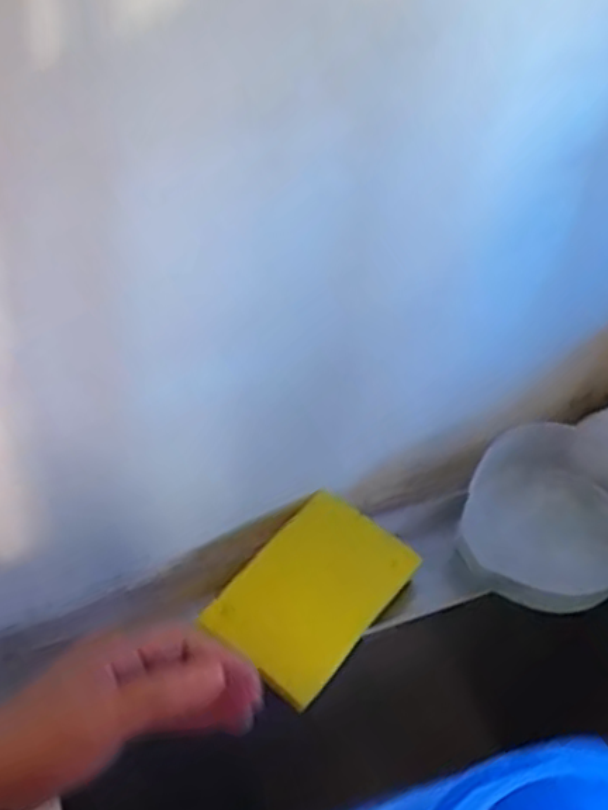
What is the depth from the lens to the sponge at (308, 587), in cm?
65.3
